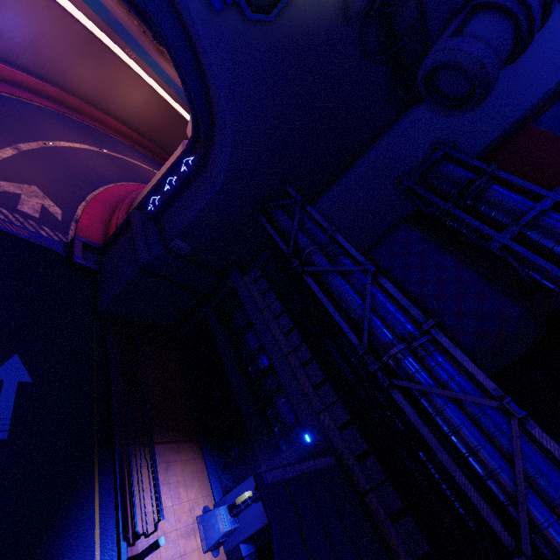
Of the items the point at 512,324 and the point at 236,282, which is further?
the point at 236,282

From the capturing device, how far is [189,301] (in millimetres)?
15477

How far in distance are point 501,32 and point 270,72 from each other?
7682 mm

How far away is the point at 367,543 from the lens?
23.1 ft

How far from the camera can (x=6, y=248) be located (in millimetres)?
12375

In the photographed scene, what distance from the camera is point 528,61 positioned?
12.8 meters

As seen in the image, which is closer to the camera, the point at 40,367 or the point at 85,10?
the point at 40,367

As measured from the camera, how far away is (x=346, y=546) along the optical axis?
640cm

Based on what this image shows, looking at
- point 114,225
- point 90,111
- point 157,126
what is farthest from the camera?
point 157,126

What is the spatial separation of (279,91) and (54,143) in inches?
865

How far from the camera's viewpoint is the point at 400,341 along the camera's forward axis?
831 cm

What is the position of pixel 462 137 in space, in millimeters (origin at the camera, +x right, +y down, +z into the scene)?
(8872, -6915, 13617)

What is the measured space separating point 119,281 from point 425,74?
15440 mm

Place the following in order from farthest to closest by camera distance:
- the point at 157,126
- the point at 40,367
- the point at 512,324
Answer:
1. the point at 157,126
2. the point at 512,324
3. the point at 40,367

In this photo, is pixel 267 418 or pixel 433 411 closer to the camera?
pixel 433 411

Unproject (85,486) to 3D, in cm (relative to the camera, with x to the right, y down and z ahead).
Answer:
(-594, 628, 854)

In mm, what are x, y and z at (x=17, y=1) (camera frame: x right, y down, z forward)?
(-19187, -20404, 20500)

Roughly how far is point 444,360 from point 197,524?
1022 cm

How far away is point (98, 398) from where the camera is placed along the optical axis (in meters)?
10.7

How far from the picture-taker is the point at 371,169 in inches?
556

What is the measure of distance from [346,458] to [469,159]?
13204 millimetres

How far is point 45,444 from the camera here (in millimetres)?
8523

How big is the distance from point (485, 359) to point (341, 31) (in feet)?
45.5
